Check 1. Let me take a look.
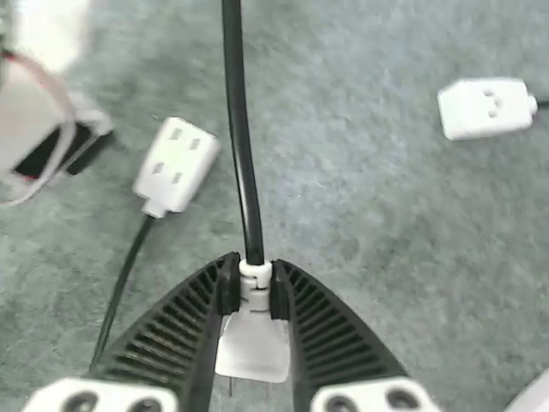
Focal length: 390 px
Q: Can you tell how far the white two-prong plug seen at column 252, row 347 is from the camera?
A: 5.3 in
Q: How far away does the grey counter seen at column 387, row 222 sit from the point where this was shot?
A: 9.5 in
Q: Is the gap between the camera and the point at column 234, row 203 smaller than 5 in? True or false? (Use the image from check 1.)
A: false
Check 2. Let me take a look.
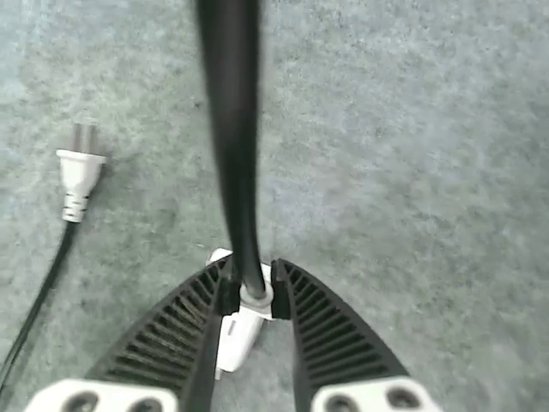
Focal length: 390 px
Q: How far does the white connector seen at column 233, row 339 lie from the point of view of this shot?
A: 7.3 in
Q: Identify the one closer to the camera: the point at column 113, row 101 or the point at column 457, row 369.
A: the point at column 457, row 369
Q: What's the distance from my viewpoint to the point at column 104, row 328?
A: 8.6 in
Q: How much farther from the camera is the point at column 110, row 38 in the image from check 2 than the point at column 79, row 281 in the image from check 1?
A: 1.8 in
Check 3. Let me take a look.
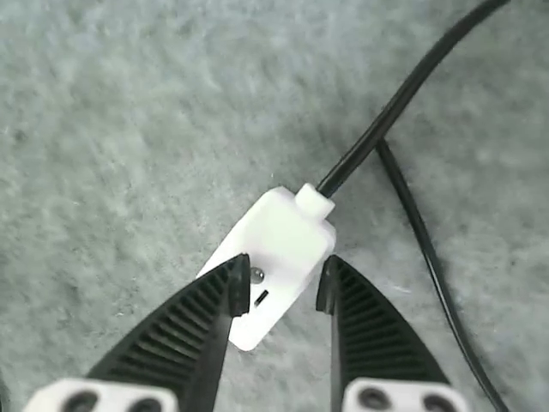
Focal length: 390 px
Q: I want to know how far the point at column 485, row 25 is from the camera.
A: 4.9 in
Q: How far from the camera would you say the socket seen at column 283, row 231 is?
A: 5.1 in
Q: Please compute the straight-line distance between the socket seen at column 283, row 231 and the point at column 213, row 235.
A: 1.7 in
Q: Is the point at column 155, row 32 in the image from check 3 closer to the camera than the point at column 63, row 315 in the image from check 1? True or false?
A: true
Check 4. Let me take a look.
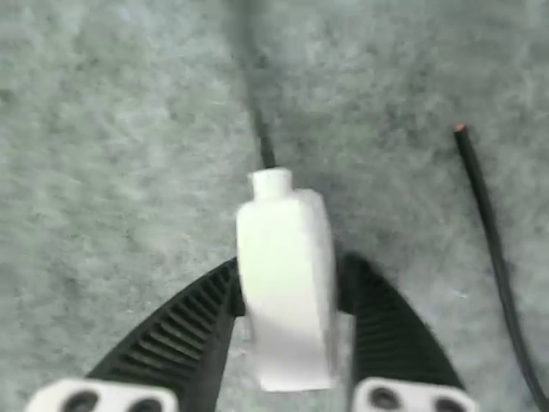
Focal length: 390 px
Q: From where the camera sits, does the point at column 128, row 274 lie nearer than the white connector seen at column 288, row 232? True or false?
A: false
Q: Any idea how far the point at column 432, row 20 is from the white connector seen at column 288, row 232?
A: 3.0 in
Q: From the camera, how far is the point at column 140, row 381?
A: 3.1 in
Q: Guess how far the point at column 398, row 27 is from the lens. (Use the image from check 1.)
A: 10.3 in
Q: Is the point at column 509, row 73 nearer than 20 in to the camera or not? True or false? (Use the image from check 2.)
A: true
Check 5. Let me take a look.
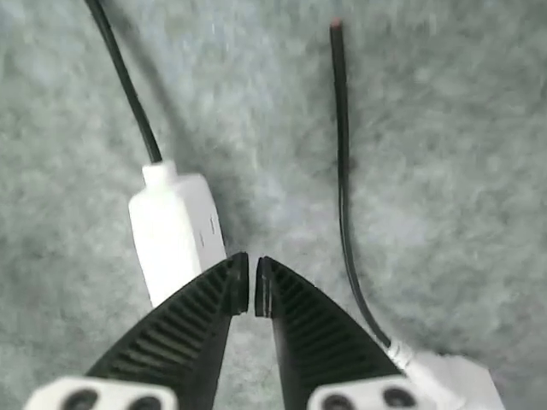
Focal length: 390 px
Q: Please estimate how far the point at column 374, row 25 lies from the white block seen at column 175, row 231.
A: 3.8 in
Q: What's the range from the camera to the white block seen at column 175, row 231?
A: 5.4 in
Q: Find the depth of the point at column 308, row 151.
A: 5.7 in
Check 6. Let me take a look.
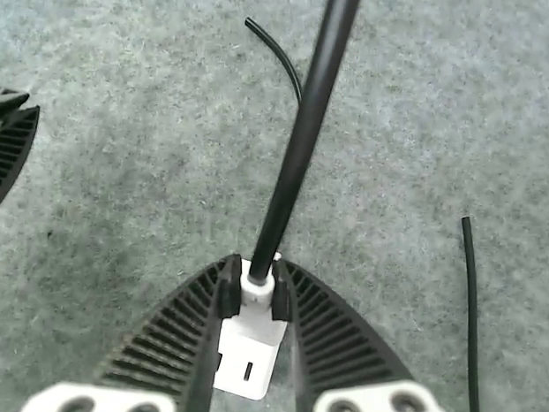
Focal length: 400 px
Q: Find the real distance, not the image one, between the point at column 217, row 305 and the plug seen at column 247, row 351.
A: 2.6 in
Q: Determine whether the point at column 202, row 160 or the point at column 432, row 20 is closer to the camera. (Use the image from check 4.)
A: the point at column 432, row 20
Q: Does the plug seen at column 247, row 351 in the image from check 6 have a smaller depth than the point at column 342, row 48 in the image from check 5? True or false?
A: false
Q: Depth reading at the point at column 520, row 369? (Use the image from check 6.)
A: 6.8 in
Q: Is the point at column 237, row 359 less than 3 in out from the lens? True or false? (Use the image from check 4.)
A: false
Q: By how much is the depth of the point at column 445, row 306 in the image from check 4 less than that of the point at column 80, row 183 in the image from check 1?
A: 4.8 in
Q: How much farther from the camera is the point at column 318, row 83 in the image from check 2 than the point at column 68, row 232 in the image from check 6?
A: 1.7 in
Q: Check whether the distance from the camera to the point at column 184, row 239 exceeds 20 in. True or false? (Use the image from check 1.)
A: false
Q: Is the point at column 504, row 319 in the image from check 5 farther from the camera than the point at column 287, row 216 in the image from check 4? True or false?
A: true
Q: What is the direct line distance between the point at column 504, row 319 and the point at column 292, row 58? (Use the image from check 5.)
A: 5.8 in
